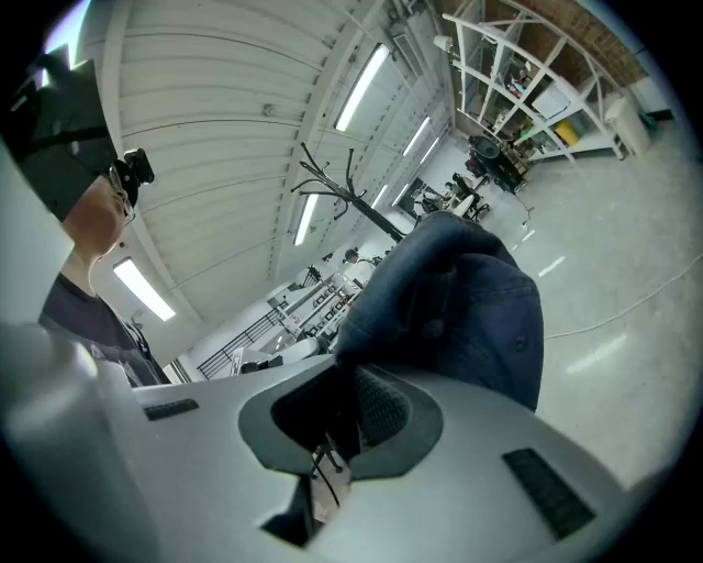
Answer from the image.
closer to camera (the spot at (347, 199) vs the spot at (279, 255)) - The spot at (347, 199)
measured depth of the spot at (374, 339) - 0.3 ft
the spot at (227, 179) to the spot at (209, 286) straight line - 6.0 ft
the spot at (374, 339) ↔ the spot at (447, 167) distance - 21.8 ft
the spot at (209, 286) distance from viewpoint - 7.7 ft
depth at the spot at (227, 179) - 4.9 ft
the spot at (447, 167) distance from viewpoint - 14.8 ft
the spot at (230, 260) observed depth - 7.9 ft
